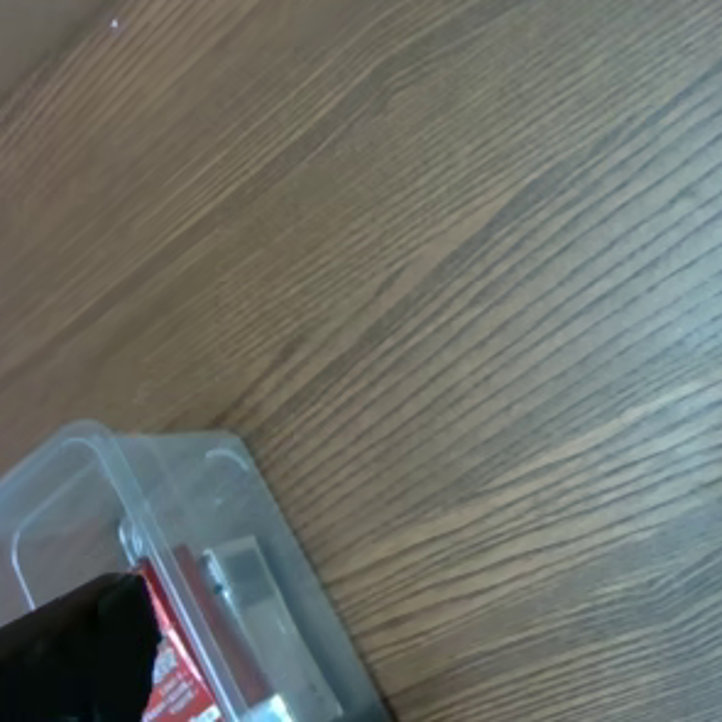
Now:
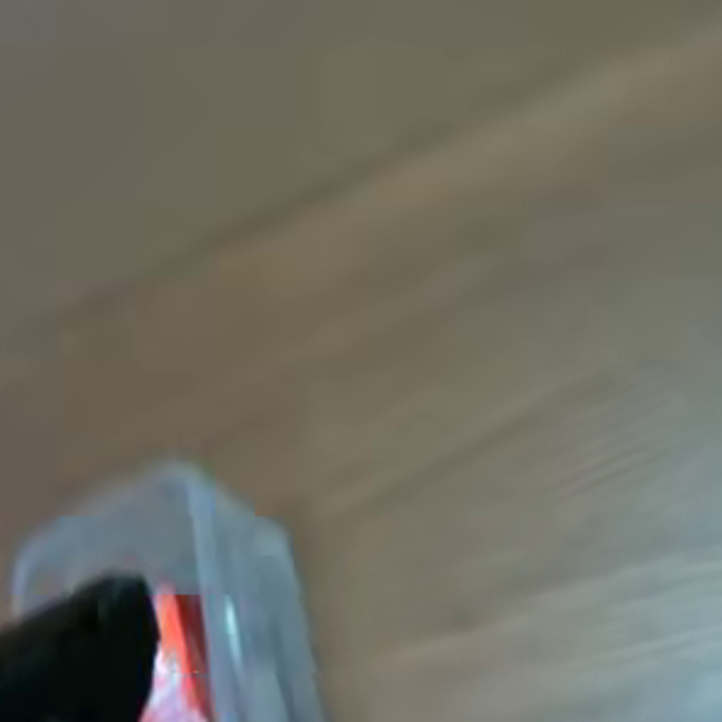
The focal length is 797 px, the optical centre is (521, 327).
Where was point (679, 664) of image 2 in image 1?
[710, 500]
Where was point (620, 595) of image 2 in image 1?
[631, 439]
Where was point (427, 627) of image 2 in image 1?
[424, 509]
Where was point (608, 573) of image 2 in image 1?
[612, 418]
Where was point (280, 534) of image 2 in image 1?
[230, 441]
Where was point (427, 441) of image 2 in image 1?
[364, 304]
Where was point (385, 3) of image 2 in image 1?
out of view
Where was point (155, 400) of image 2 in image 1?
[29, 312]
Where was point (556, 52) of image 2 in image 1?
out of view
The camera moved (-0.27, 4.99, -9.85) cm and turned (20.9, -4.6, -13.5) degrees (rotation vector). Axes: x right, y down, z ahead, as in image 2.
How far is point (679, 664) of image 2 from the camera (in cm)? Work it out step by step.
Match in image 1: (710, 500)
Lens distortion: small
With the camera's turn undone = (710, 500) rotated by (-20.9, 4.6, 13.5) degrees = (726, 914)
Parallax in y = 914 - 664 = 250 px
Pixels from centre = 914 - 327 = 587 px
Depth = (focal length * move down - pixels from centre * move ahead) / parallax = (797 * 4.99 - 587 * (-9.85)) / 250 = (3977.03 - (-5781.95)) / 250 = 9758.98 / 250 = 39.0 cm
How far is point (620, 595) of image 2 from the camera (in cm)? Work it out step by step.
Match in image 1: (631, 439)
Lens distortion: small
With the camera's turn undone = (631, 439) rotated by (-20.9, 4.6, 13.5) degrees = (645, 805)
Parallax in y = 805 - 595 = 210 px
Pixels from centre = 805 - 327 = 478 px
Depth = (focal length * move down - pixels from centre * move ahead) / parallax = (797 * 4.99 - 478 * (-9.85)) / 210 = (3977.03 - (-4708.3)) / 210 = 8685.33 / 210 = 41.4 cm
